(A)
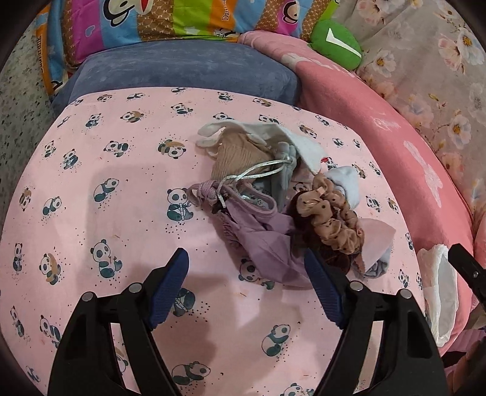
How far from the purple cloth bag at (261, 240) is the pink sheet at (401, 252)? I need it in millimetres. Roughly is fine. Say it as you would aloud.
two hundred sixty-seven millimetres
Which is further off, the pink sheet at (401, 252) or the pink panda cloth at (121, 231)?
the pink sheet
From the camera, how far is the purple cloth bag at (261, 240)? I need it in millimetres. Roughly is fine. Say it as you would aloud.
one hundred twenty-five millimetres
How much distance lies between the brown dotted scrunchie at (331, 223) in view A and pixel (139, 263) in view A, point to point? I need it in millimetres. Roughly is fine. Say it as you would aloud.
one hundred fifty-two millimetres
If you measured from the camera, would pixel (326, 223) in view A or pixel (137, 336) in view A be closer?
pixel (137, 336) in view A
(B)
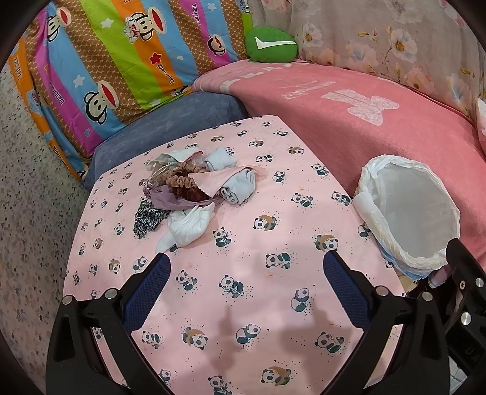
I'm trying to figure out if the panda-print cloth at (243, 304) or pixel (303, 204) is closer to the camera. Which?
the panda-print cloth at (243, 304)
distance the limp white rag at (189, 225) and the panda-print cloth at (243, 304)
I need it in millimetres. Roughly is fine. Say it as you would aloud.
one hundred forty millimetres
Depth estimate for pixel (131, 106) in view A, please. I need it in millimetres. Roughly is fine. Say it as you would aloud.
two hundred twenty-six millimetres
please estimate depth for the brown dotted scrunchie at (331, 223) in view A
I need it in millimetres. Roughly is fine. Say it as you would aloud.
one hundred eighteen millimetres
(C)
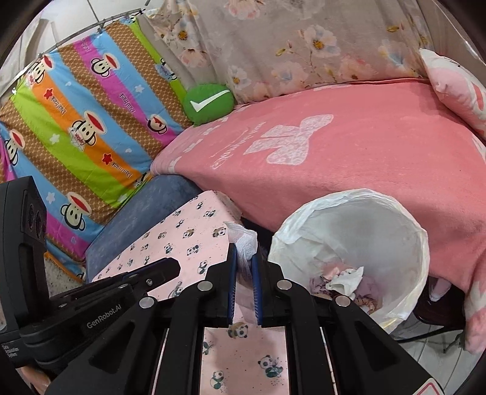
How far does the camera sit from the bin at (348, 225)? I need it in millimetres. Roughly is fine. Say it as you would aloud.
three hundred thirty-one millimetres
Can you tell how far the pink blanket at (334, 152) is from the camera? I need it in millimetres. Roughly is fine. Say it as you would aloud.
three hundred sixty-four millimetres
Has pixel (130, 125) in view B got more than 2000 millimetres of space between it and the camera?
no
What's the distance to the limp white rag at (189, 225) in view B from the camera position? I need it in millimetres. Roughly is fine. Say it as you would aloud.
two hundred seventy-two millimetres
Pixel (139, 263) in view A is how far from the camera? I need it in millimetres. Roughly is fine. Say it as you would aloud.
one hundred thirty millimetres
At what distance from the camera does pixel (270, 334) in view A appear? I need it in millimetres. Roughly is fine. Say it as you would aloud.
one hundred twenty-eight millimetres
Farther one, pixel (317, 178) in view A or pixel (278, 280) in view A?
pixel (317, 178) in view A
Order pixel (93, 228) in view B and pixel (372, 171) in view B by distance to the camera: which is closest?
pixel (372, 171) in view B
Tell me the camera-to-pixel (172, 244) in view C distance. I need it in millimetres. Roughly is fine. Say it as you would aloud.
four hundred sixty-two millimetres
